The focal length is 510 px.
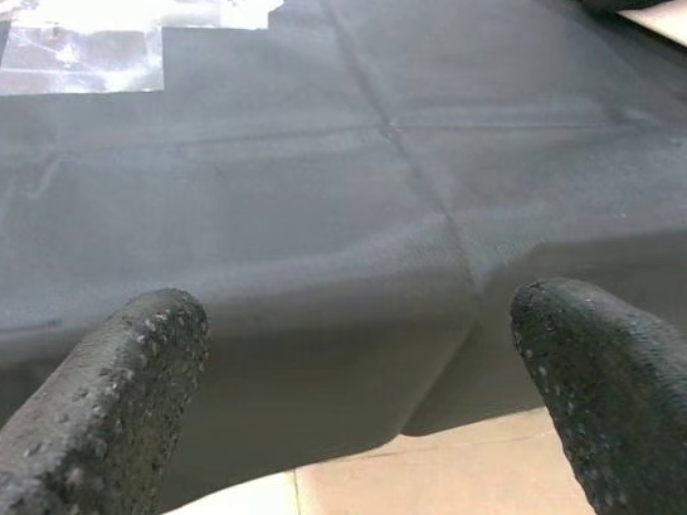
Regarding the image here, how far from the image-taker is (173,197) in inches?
6.39

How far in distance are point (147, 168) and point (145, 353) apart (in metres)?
0.113

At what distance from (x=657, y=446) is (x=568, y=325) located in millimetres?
24

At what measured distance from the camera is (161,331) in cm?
7.8

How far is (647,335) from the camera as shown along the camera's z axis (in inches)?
2.85

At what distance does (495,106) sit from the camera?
0.737ft

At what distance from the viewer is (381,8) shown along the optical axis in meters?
0.265

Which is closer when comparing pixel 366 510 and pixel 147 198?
pixel 147 198

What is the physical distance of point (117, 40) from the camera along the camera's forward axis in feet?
0.690

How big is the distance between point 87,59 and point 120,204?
82 mm

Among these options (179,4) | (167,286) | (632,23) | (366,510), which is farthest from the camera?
(366,510)

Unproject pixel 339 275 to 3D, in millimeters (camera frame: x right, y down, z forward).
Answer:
(-1, 5, 153)

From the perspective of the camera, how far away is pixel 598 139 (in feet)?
0.722

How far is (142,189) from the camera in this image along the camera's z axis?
0.532ft

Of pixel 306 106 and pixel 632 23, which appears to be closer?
pixel 306 106

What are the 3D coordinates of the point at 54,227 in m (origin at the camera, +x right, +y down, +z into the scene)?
(-0.084, -0.009, 0.147)

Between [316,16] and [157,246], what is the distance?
0.156 meters

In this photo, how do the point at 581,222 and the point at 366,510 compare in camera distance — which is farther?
the point at 366,510

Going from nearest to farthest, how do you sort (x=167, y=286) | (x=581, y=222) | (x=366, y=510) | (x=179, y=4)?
(x=167, y=286) < (x=581, y=222) < (x=179, y=4) < (x=366, y=510)

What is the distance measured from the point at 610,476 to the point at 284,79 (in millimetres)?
185

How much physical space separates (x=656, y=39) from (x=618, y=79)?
69mm

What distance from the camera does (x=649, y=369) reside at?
0.220ft

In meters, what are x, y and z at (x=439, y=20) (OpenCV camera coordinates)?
(0.050, -0.122, 0.267)
